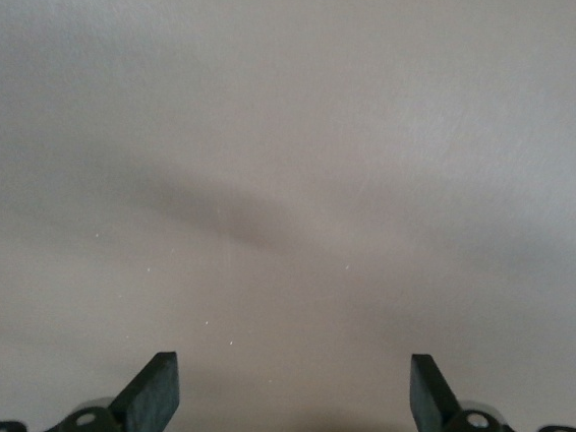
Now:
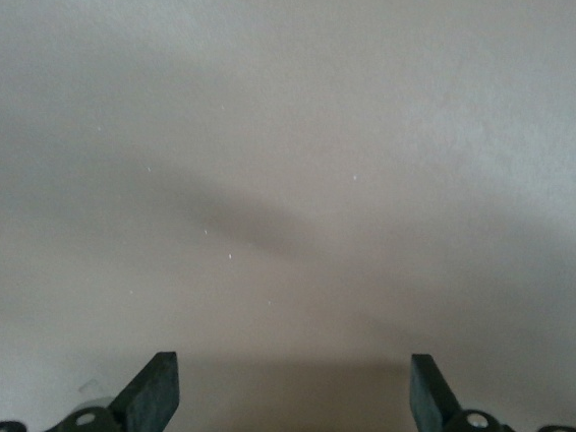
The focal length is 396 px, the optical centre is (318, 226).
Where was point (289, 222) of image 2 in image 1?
[286, 310]
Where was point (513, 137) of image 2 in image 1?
[491, 225]
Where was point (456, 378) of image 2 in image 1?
out of view
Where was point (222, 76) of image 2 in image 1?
[216, 184]
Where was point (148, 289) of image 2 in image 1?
hidden
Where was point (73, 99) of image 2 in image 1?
[70, 209]
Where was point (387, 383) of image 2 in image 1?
out of view
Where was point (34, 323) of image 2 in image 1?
[37, 416]
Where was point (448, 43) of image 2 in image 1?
[430, 146]
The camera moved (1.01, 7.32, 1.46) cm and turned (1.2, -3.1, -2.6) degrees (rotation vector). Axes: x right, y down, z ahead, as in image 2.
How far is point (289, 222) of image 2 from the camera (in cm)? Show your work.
In image 1: (286, 310)
Lens distortion: small
Without the rotation = (286, 310) rotated by (-1.2, 3.1, 2.6) degrees = (303, 317)
Parallax in y = 317 − 222 = 95 px
Pixels from centre = 317 − 226 = 91 px
Depth = (focal length × move down − pixels from centre × move ahead) / parallax = (396 × 7.32 − 91 × 1.46) / 95 = (2898.72 − 132.86) / 95 = 2765.86 / 95 = 29.1 cm
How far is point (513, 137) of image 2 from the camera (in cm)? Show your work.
In image 1: (491, 225)
Lens distortion: small
Without the rotation = (491, 225) rotated by (-1.2, 3.1, 2.6) degrees = (517, 242)
Parallax in y = 242 − 137 = 105 px
Pixels from centre = 242 − 226 = 16 px
Depth = (focal length × move down − pixels from centre × move ahead) / parallax = (396 × 7.32 − 16 × 1.46) / 105 = (2898.72 − 23.36) / 105 = 2875.36 / 105 = 27.4 cm
